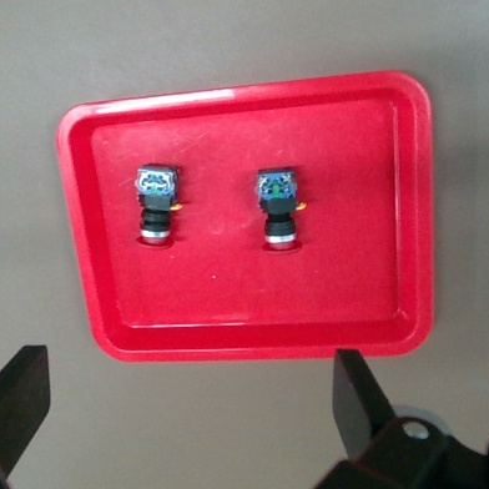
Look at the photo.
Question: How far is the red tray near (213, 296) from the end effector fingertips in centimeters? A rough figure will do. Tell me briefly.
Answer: 34 centimeters, roughly.

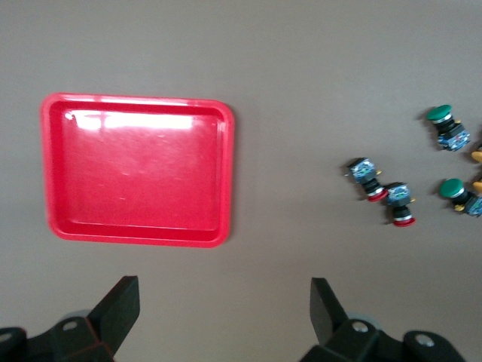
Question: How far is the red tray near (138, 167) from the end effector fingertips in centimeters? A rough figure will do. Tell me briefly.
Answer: 43 centimeters, roughly.

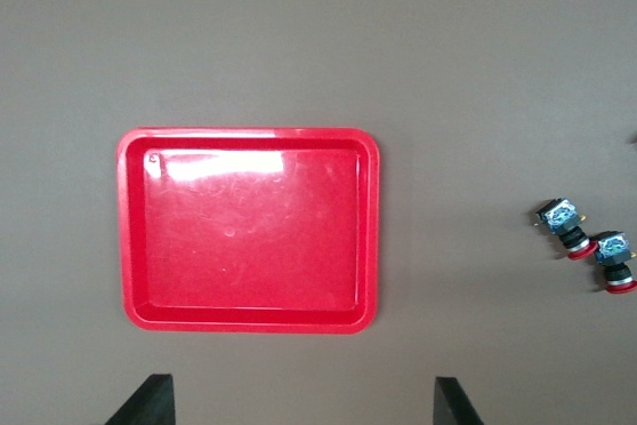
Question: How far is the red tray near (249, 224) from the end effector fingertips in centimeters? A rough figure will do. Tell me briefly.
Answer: 45 centimeters, roughly.

